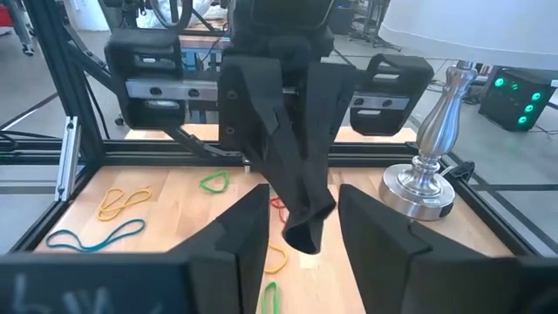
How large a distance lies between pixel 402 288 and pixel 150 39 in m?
0.146

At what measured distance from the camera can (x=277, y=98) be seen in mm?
142

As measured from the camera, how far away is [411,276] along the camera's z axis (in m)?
0.060

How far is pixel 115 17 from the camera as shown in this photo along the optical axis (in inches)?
62.58

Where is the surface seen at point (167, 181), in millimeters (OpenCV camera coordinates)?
(-210, 49, 539)

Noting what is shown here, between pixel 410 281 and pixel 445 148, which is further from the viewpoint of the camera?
pixel 445 148

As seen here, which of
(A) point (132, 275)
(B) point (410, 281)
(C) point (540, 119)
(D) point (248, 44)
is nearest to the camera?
(A) point (132, 275)

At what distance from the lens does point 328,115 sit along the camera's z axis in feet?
0.467

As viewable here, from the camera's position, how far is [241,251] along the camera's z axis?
0.202 ft

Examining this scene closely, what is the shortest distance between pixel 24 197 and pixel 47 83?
216.2cm

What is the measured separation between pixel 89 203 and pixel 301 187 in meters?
0.491

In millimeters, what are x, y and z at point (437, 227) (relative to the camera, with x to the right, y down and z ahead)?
(267, 120, 478)

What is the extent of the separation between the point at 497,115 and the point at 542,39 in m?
3.402

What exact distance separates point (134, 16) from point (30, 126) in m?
1.419

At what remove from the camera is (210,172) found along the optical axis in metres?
0.571

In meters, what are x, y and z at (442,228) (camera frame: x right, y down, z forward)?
(0.275, 0.121, 0.476)

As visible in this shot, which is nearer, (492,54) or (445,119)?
(492,54)

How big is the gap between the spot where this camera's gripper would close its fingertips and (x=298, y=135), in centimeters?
4.5

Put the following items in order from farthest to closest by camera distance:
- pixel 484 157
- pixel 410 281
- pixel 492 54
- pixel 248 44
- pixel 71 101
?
pixel 484 157
pixel 71 101
pixel 492 54
pixel 248 44
pixel 410 281

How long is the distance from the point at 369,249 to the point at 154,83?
0.134 metres

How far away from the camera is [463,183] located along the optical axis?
1.862 feet

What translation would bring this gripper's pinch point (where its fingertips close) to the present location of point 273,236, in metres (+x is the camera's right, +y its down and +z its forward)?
(-0.019, 0.107, 0.332)

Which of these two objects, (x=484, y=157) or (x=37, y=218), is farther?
(x=484, y=157)

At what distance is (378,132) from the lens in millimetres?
206

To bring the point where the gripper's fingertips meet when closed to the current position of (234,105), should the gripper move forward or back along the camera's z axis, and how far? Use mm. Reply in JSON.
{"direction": "forward", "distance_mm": 45}

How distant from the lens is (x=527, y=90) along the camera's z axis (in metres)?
2.665

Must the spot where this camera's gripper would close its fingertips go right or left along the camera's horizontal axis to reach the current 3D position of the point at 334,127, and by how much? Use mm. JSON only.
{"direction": "right", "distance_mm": 22}
